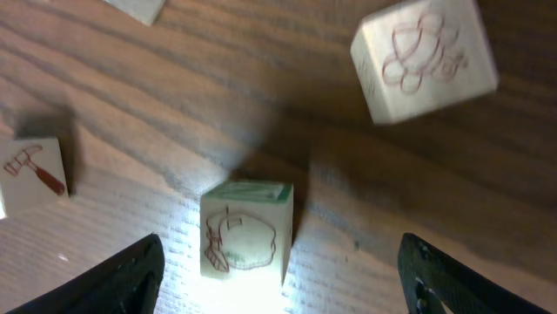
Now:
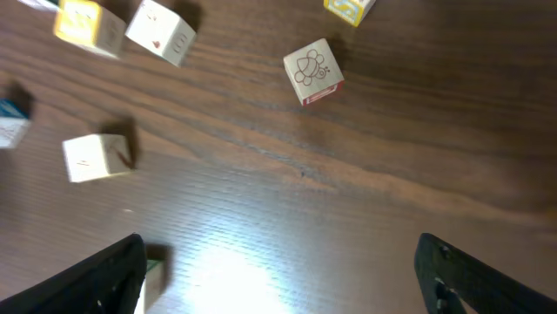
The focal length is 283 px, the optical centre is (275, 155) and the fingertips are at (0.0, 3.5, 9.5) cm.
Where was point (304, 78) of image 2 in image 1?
[405, 77]
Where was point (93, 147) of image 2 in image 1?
out of view
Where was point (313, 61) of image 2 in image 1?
[431, 39]
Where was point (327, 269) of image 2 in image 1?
out of view
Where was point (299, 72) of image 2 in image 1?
[395, 62]
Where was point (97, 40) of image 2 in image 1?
out of view
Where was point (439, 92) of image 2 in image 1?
out of view
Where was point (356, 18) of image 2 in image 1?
out of view
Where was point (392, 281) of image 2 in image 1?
out of view
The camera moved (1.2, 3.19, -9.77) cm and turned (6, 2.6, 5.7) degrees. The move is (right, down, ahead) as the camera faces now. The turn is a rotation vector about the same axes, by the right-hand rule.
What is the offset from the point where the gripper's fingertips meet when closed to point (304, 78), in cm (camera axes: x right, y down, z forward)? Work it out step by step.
Same point in image 1: (405, 77)
Lens distortion: small
With the camera's turn undone = (405, 77) rotated by (-6, -2.6, -5.7) degrees = (380, 98)
Shift in x = 380 - 304 = 76 px
Pixels from centre = 380 - 275 = 105 px
Depth = (focal length × move right - pixels from centre × move ahead) / shift = (283 × 1.2 - 105 × (-9.77)) / 76 = (339.6 - (-1025.85)) / 76 = 1365.45 / 76 = 18.0 cm
Right of the camera = (x - centre x) × depth / focal length = (304 - 275) × 18.0 / 283 = 1.8 cm
Down from the camera = (y - centre y) × depth / focal length = (78 - 155) × 18.0 / 283 = -4.9 cm
Offset = (right, down, depth) - fingertips = (1.8, -4.9, 18.0) - (0.0, 3.5, 9.5) = (1.8, -8.4, 8.5) cm
Between the fingers? no
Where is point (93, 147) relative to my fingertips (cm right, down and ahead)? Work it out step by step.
Same point in image 1: out of view, so can't triangulate
Depth by eye ≈ 19.7 cm
Right of the camera = (x - centre x) × depth / focal length = (93 - 275) × 19.7 / 283 = -12.7 cm
Down from the camera = (y - centre y) × depth / focal length = (147 - 155) × 19.7 / 283 = -0.6 cm
Offset = (right, down, depth) - fingertips = (-12.7, -0.6, 19.7) - (0.0, 3.5, 9.5) = (-12.7, -4.1, 10.2) cm
Between the fingers? no
